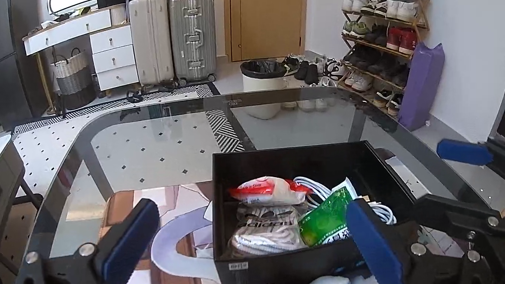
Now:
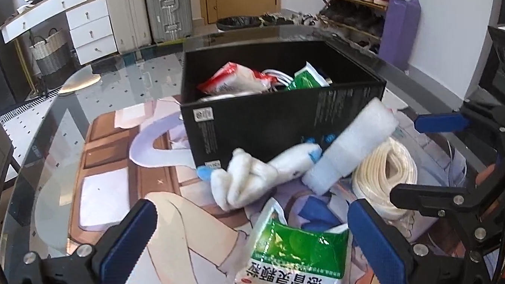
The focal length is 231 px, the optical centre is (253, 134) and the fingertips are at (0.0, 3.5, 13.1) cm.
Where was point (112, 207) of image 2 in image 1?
out of view
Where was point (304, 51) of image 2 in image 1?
[342, 153]
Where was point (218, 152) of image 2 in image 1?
out of view
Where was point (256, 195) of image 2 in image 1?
out of view
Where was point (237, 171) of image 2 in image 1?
out of view
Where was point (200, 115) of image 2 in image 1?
[235, 266]
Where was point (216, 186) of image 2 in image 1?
out of view
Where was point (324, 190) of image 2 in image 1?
out of view
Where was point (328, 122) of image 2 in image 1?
[360, 255]
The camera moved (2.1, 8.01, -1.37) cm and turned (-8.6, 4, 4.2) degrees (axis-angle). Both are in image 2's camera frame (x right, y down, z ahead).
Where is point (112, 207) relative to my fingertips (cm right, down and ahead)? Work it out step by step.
Match in image 1: out of view, so can't triangulate
Depth ≈ 17.1 cm
Right of the camera ≈ -12.6 cm
Down from the camera ≈ 6.5 cm
From the fingertips = (right, down, depth) − fingertips = (-12.6, 6.5, 17.1) − (0.0, 3.5, 13.1) = (-12.6, 3.0, 4.0) cm
Between the fingers? no
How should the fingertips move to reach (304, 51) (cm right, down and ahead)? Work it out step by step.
Match in image 1: (342, 153)
Lens distortion: too large to triangulate
Depth ≈ 26.8 cm
Right of the camera ≈ 6.3 cm
Down from the camera ≈ -10.2 cm
From the fingertips = (right, down, depth) − fingertips = (6.3, -10.2, 26.8) − (0.0, 3.5, 13.1) = (6.3, -13.7, 13.7) cm
Between the fingers? no
